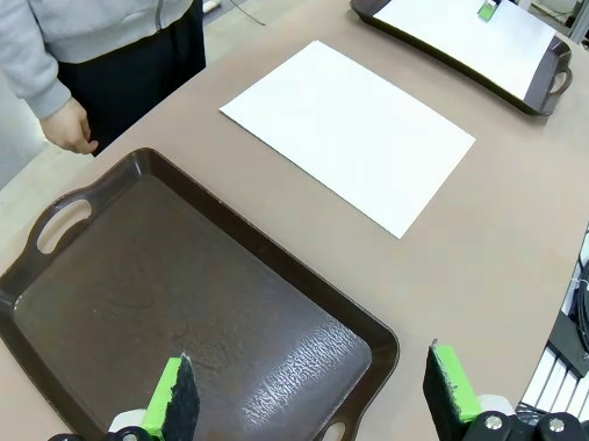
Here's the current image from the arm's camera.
The distance from the camera to pixel 156,0 comes out to 57.4 centimetres.
The estimated depth of pixel 581,196 from the camera is 52.9 centimetres.
The range from the camera to pixel 466,142 is 55.6 centimetres.
Pixel 418,337 lies at roughly 42.5 centimetres from the camera.
